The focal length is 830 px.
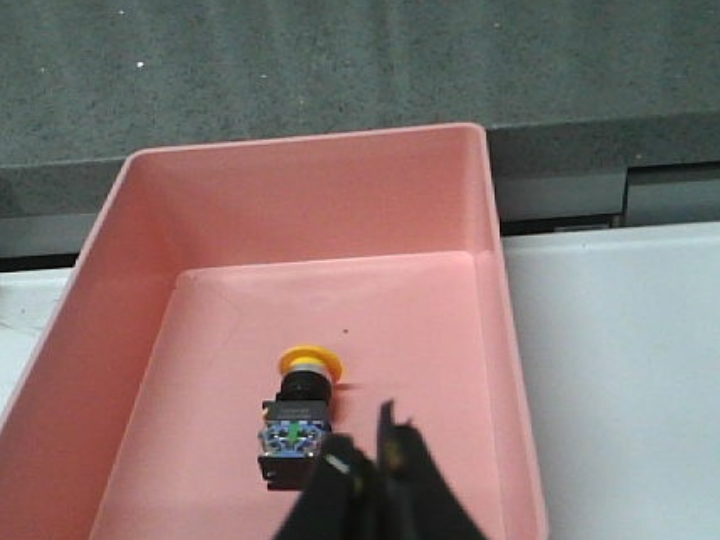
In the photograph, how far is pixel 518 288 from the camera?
0.56 metres

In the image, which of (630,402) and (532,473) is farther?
(630,402)

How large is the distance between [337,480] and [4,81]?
0.69m

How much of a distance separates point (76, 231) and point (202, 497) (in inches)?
10.23

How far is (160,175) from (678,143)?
0.35m

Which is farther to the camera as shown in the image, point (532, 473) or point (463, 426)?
point (463, 426)

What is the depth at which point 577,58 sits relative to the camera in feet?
2.02

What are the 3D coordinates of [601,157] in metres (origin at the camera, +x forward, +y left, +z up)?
(0.565, -0.164, 0.077)

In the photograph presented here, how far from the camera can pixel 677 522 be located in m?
0.41

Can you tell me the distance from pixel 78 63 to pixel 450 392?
439 mm

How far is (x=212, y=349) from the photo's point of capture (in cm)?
54.7

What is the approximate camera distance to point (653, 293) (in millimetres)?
543

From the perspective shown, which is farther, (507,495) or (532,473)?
(507,495)

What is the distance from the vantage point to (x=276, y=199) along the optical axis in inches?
22.58

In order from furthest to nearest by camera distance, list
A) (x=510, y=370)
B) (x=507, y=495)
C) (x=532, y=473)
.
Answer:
(x=507, y=495)
(x=510, y=370)
(x=532, y=473)

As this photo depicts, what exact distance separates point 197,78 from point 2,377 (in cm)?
27.2

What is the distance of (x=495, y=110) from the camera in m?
0.57

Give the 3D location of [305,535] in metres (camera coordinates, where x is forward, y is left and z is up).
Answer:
(0.086, 0.006, -0.027)

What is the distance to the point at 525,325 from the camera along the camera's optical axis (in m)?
0.54

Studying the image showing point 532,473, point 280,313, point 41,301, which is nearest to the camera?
point 532,473

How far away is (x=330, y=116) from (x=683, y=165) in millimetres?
249

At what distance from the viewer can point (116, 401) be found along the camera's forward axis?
0.49 m

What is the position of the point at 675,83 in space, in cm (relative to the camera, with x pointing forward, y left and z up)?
(57.2, -21.6, 12.8)
